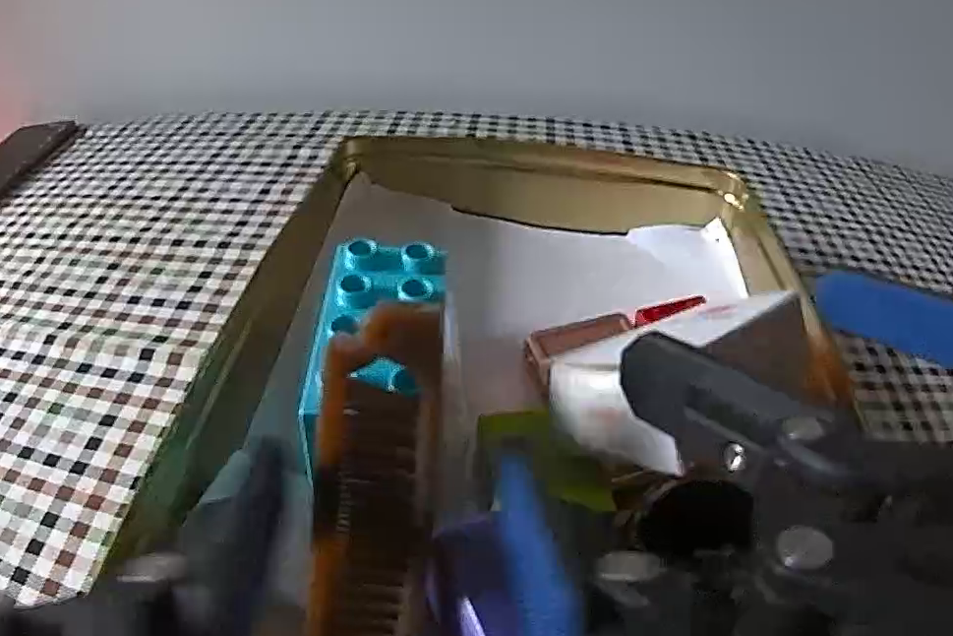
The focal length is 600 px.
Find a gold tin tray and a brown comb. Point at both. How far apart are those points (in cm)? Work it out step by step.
Gold tin tray: at (557, 186), depth ≈ 27.3 cm
Brown comb: at (377, 439), depth ≈ 11.4 cm
Difference across the image ≈ 11.5 cm
Depth difference = 27.3 − 11.4 = 15.9 cm
Distance = √(difference across the image² + depth difference²) = √(11.5² + 15.9²) = 19.6 cm
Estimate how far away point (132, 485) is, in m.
0.186
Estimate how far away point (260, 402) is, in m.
0.191
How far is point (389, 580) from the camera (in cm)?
11.0
